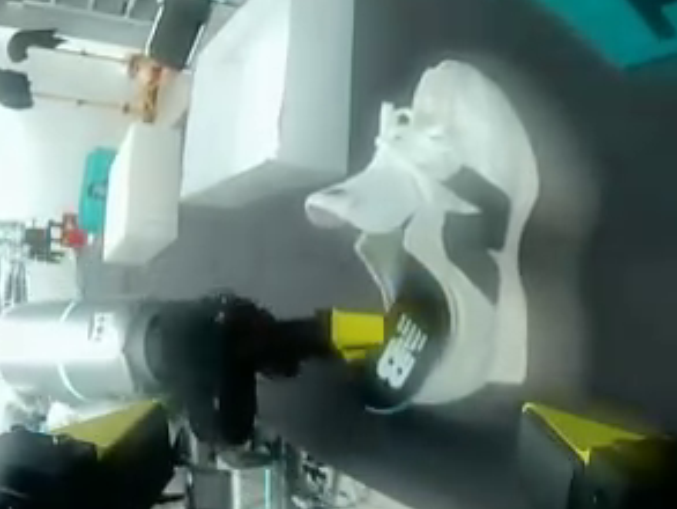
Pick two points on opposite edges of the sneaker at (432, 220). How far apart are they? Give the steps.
True size ~ 23.2 cm
Edge pixels: (395, 107), (485, 382)
Size in the image = sqrt((485 - 395)**2 + (382 - 107)**2) = 289 px
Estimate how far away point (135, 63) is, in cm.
441.4
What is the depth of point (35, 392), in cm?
39.1
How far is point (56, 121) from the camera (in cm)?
402.6
